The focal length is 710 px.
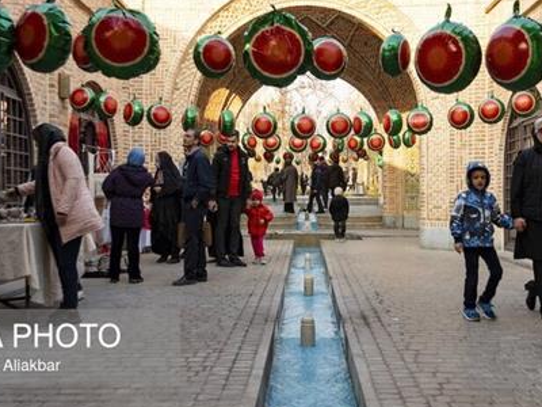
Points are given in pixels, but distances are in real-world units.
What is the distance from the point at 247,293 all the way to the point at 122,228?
1828 mm

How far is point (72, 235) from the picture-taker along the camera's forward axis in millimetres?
6171

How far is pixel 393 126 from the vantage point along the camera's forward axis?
15.3 m

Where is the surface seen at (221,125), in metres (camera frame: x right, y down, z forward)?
(-1.07, -1.70, 15.56)

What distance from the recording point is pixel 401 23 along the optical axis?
14.3 metres

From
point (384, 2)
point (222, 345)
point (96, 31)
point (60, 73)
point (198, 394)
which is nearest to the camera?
point (198, 394)

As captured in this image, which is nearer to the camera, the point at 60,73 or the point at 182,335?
the point at 182,335

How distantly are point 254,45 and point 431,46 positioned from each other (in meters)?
1.66

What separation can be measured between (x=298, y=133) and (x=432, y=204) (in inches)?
124

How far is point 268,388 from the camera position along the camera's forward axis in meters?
5.10

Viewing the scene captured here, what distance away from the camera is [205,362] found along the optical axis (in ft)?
16.5

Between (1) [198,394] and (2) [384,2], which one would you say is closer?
(1) [198,394]

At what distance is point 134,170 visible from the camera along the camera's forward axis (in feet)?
29.2

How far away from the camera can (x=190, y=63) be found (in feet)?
49.5

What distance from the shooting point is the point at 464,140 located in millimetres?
13879

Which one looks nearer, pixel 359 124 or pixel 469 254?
pixel 469 254

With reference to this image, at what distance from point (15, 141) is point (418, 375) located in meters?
7.04

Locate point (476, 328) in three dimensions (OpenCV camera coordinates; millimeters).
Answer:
(1785, 1090, 6136)

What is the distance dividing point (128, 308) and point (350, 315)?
2.21m

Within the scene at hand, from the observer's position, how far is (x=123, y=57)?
6.62 metres

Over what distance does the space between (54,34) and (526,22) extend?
411 centimetres

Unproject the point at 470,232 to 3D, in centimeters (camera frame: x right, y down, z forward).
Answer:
(185, 27, 652)

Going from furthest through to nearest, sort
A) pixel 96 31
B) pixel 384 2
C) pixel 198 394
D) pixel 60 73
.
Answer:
pixel 384 2, pixel 60 73, pixel 96 31, pixel 198 394
